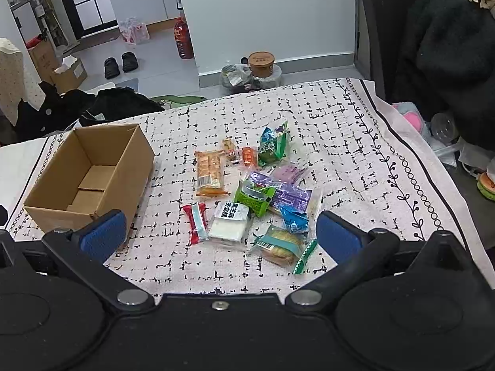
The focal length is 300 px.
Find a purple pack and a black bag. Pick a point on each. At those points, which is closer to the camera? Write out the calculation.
Purple pack: pixel (288, 195), depth ≈ 41.0 cm
Black bag: pixel (114, 104), depth ≈ 130.9 cm
Comparison: 41.0 < 130.9
Closer to the camera: purple pack
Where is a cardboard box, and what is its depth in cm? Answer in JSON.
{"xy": [101, 168], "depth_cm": 57.8}
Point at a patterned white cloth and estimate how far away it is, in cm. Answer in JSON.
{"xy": [380, 176], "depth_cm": 40.7}
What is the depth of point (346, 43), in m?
1.537
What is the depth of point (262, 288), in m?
0.330
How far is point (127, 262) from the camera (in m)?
0.402
